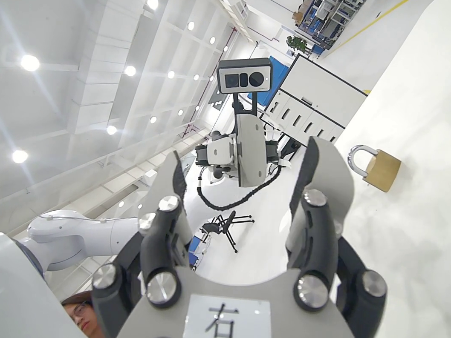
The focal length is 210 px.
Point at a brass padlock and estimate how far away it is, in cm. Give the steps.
Location: (381, 172)
Edges: (364, 180), (380, 150)
Apparent size = √((380 − 364)² + (180 − 150)²) = 34 px
Actual size ≈ 4.7 cm
Distance = focal length × actual size / apparent size = 210 × 4.7 / 34 = 29.0 cm
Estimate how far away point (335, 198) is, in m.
0.09
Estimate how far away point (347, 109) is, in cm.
182.2
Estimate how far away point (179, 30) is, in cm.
530.1
